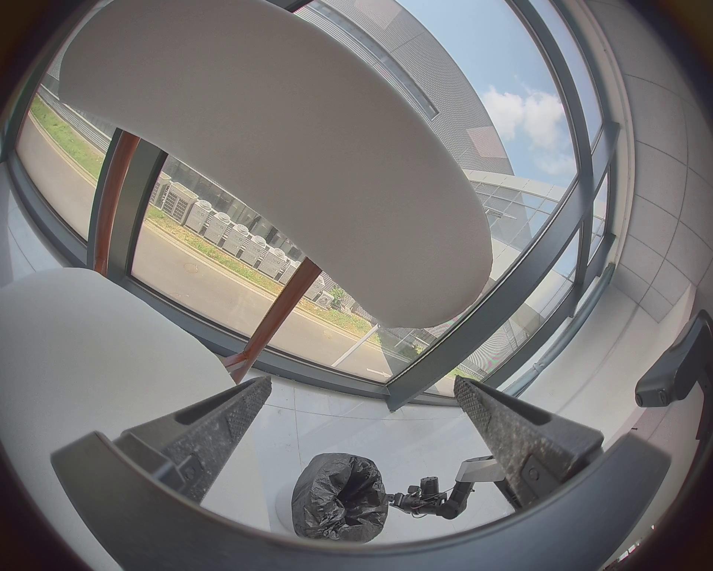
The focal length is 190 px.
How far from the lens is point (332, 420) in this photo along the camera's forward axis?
74.3 cm

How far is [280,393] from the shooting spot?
67.7 cm

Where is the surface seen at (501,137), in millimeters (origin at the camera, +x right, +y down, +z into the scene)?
(635, -650, 585)

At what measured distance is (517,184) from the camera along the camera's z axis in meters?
0.72

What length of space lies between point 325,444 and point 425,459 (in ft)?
2.39

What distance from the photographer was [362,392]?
0.98 metres

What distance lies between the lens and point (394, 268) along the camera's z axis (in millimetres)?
148

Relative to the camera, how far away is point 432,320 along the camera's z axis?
0.15 meters

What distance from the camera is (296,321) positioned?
2.395ft

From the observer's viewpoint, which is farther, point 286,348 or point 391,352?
point 391,352

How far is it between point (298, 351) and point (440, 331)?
2.539ft

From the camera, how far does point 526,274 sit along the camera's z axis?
0.84 m

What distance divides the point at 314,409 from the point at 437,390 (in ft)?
4.35

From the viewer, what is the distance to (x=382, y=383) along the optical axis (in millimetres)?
1153

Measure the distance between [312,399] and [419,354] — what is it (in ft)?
2.19

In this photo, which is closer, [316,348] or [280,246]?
[280,246]

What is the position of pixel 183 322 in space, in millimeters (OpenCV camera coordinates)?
(-593, 125, 518)

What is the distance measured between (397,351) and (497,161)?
106.0cm

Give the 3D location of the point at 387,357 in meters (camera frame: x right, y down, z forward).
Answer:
(0.170, 0.392, 1.021)

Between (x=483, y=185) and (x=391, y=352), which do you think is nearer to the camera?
(x=483, y=185)

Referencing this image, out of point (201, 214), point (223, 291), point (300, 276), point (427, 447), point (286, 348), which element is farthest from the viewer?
point (427, 447)

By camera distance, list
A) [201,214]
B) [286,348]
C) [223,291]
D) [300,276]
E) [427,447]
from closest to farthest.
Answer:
1. [300,276]
2. [201,214]
3. [223,291]
4. [286,348]
5. [427,447]

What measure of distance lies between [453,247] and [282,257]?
0.55m
